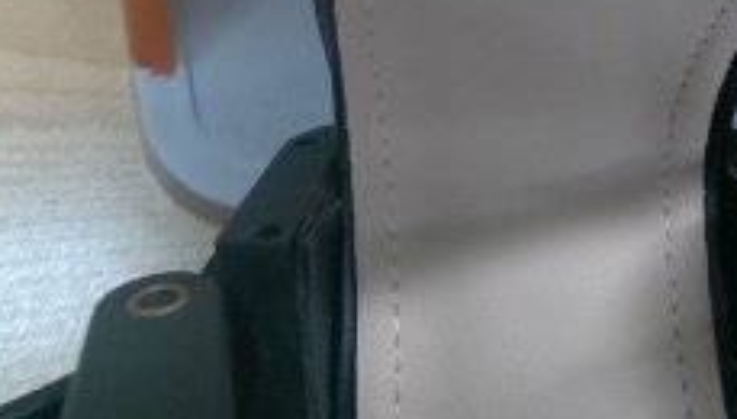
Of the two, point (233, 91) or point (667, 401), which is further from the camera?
point (233, 91)

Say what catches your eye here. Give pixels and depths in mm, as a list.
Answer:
- sandal (532, 204): 84 mm

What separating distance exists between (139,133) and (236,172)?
0.074ft

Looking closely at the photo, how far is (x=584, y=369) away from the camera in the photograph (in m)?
0.08

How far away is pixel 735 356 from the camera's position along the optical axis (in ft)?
0.25

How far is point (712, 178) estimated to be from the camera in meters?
0.08

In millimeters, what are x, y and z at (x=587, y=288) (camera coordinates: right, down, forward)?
(26, 10, 81)

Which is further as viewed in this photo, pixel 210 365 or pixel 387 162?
pixel 387 162

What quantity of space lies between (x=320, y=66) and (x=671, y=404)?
0.332ft

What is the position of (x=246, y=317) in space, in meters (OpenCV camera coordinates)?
(-0.013, 0.012, 0.079)

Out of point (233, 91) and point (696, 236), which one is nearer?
point (696, 236)

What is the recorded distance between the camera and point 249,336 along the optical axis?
79 millimetres

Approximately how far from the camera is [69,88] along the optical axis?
14.5cm

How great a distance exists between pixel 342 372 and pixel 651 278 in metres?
0.04

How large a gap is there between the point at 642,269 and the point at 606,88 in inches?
0.89

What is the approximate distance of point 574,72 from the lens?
8.4 centimetres

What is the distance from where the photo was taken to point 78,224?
0.454 feet

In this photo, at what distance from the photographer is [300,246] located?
78mm
